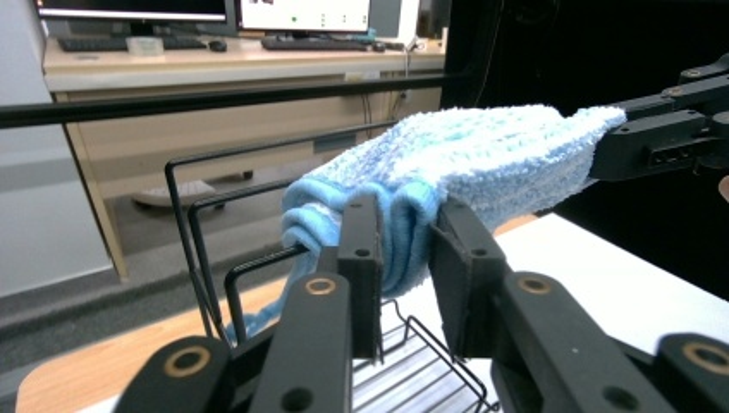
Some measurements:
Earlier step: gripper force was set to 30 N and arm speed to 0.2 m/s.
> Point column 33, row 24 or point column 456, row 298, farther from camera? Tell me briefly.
Looks like point column 33, row 24.
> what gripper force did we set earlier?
30 N
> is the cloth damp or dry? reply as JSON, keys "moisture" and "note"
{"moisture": null, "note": "can't tell from the photo whether the cloth is damp or dry"}
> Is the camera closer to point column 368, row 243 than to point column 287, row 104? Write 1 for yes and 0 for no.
1
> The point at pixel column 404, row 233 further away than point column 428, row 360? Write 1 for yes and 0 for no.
0
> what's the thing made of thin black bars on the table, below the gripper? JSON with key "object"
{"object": "wire rack"}
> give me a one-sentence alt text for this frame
Black gripper jaws holding a fuzzy cloth above a wire rack, with a desk and screens behind.
